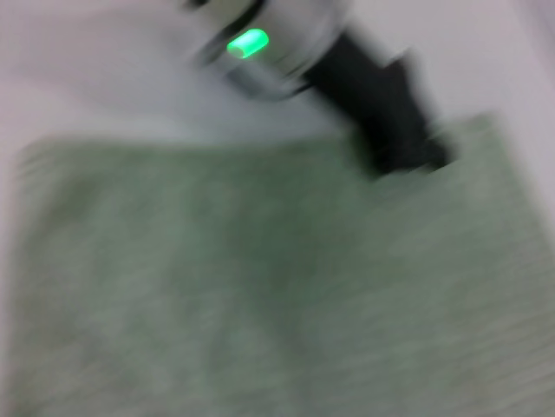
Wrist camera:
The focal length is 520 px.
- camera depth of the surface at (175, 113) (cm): 37.0
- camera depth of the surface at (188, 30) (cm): 41.0
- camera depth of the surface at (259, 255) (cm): 33.4
